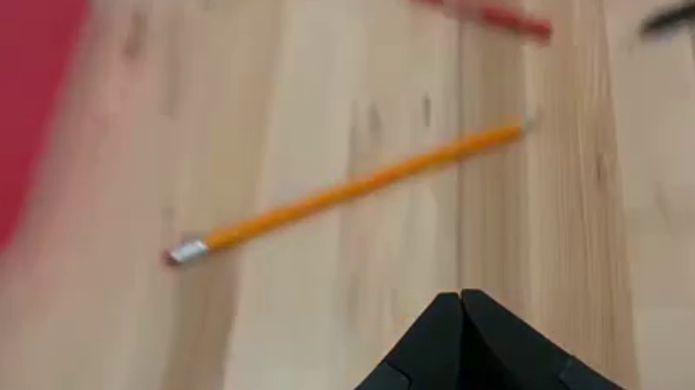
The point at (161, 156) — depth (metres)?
0.285

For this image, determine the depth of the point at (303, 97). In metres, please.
0.288

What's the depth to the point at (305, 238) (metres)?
0.257

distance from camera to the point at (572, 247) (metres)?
0.238

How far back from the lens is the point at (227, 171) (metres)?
0.276

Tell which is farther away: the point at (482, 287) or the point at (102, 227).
point at (102, 227)

